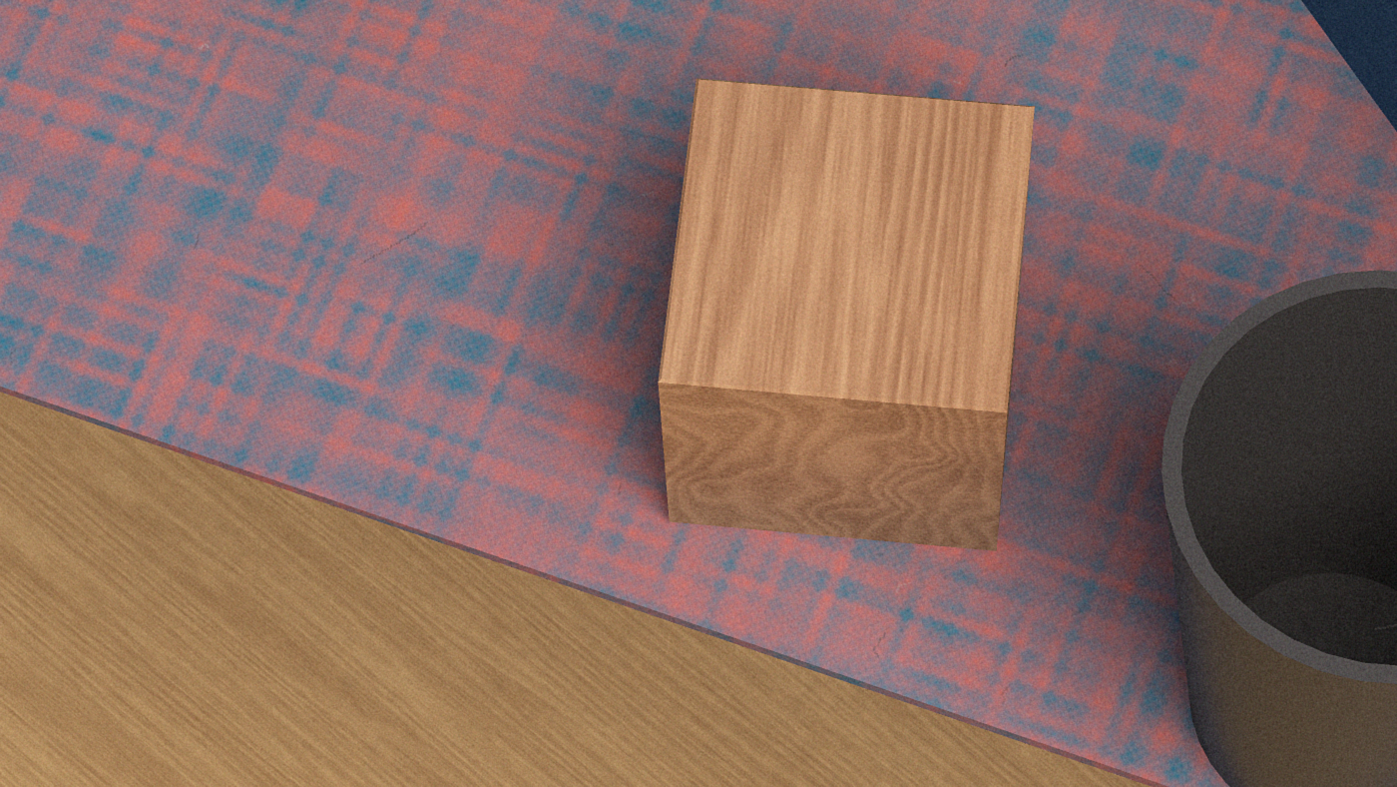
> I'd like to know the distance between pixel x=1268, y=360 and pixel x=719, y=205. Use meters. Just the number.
0.098
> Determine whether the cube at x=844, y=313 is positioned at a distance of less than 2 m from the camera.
Yes
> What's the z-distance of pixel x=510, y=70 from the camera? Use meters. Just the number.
0.853
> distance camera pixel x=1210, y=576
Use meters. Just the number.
0.706
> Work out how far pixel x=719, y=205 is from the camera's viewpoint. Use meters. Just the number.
0.775
